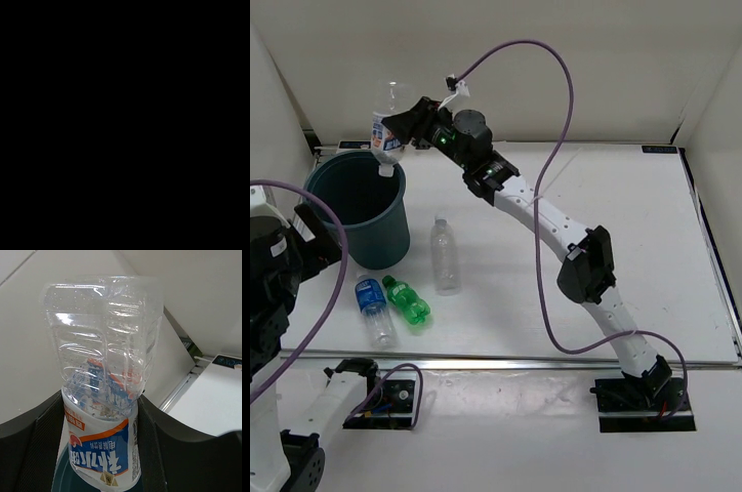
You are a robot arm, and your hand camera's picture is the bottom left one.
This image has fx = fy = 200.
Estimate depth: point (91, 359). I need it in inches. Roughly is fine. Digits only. 6
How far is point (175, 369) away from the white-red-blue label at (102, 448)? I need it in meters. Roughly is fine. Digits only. 0.60
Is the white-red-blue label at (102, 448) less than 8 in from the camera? Yep.
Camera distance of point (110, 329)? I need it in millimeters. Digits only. 142
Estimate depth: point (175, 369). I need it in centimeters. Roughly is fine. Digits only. 69
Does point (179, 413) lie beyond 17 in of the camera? Yep.
